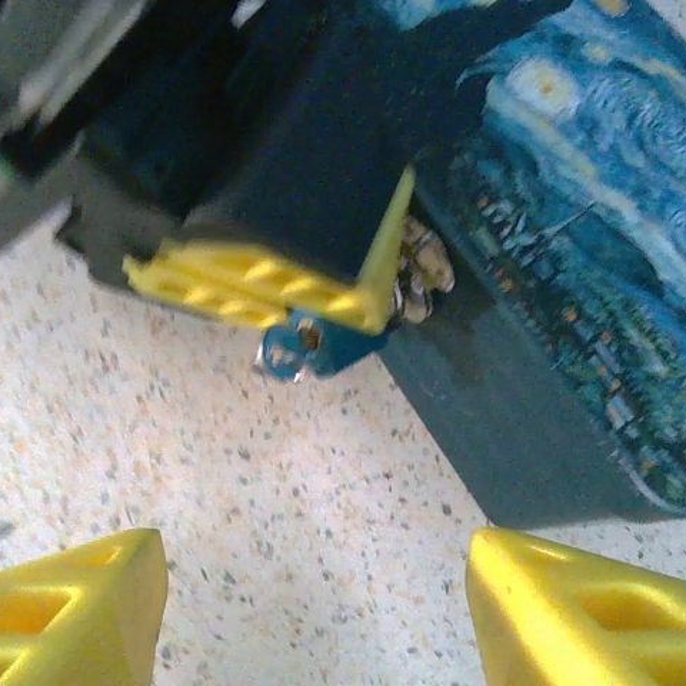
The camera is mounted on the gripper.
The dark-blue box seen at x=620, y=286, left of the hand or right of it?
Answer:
Right.
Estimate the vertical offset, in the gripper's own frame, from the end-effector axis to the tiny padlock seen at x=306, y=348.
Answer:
Up: 1.3cm.
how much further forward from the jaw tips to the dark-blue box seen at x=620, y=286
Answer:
Around 6.6cm.
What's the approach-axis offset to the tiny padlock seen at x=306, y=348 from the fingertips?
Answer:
Around 5.3cm.
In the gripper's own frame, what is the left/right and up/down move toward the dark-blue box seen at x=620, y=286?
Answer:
Right: 7.8cm, then up: 2.4cm.
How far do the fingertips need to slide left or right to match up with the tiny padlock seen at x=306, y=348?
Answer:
Left: 0.2cm.
